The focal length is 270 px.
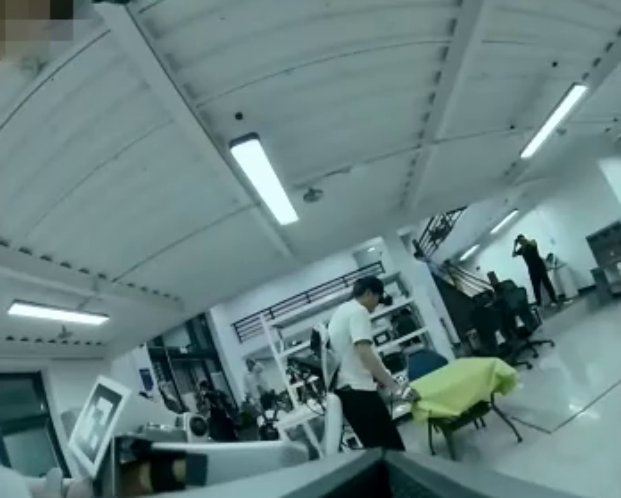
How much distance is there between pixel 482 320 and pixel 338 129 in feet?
8.644

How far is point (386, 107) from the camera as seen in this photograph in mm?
2403

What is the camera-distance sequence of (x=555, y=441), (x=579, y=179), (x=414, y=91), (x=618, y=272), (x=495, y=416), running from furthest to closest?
(x=579, y=179), (x=618, y=272), (x=414, y=91), (x=495, y=416), (x=555, y=441)

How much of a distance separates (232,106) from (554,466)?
3086 mm

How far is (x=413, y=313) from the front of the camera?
10.713ft

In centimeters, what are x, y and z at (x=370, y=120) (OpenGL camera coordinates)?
(49.9, 121.9, -249.9)

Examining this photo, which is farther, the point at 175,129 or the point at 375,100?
the point at 375,100

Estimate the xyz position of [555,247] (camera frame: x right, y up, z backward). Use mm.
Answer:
(4670, 335, -3960)

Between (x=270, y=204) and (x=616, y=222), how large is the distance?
5.283m

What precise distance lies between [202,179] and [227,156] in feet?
1.046

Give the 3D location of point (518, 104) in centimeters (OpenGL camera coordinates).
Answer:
(226.5, 189.9, -256.3)

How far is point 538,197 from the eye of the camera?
14.157 feet

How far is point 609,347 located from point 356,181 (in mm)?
3457

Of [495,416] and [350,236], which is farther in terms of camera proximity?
[350,236]

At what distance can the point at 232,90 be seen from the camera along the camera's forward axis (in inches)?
74.18

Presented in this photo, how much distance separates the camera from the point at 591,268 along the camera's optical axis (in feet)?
10.552

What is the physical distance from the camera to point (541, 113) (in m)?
2.719

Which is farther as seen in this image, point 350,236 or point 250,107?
point 350,236

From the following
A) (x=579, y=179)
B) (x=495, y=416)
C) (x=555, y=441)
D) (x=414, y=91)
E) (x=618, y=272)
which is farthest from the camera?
(x=579, y=179)

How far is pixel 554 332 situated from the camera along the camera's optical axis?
9.856 ft

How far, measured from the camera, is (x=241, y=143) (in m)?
1.859

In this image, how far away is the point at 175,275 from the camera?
353.7cm

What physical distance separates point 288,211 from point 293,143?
62.3 cm
